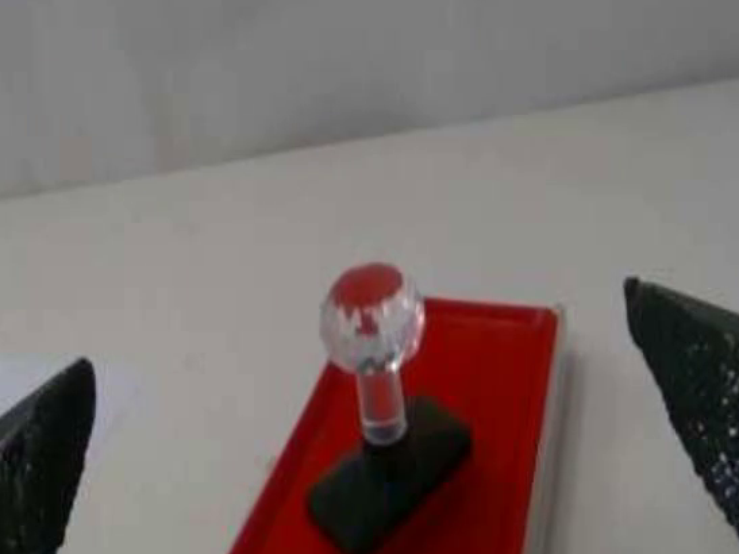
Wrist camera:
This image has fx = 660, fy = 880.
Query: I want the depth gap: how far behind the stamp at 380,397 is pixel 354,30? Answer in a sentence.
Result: The additional distance from the camera to pixel 354,30, beyond the stamp at 380,397, is 23.4 centimeters.
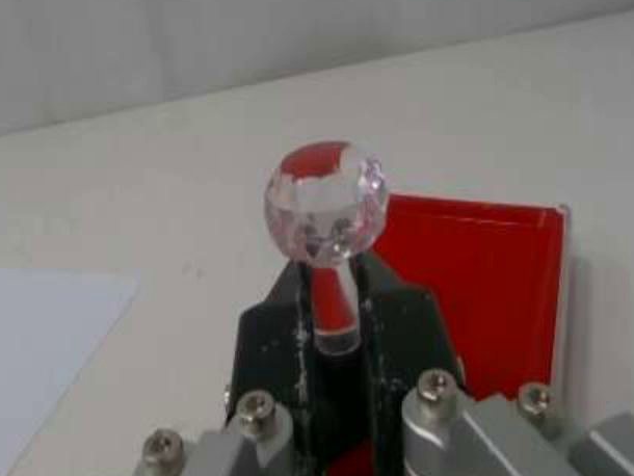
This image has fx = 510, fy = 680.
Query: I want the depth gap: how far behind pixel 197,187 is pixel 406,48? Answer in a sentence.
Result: The additional distance from the camera to pixel 406,48, beyond pixel 197,187, is 7.2 centimeters.
